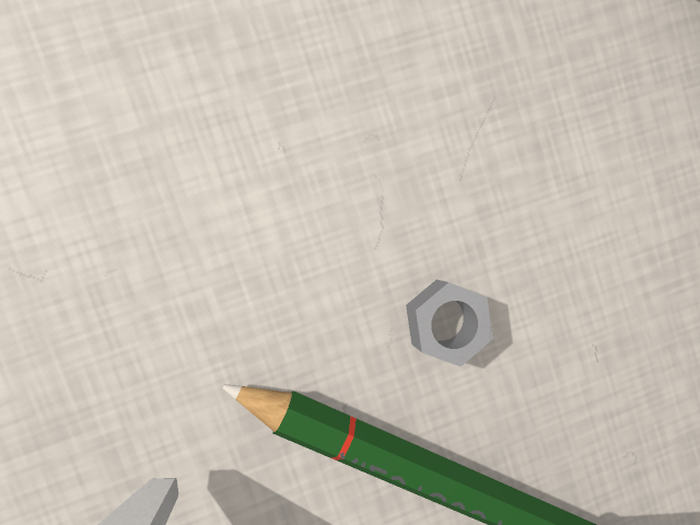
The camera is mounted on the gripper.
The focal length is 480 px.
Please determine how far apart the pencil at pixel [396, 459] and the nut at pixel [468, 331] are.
32 millimeters
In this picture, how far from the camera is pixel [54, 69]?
98 millimeters
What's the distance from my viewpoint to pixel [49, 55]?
97 millimeters
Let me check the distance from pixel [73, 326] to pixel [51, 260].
14 millimeters
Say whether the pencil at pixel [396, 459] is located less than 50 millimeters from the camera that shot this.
no
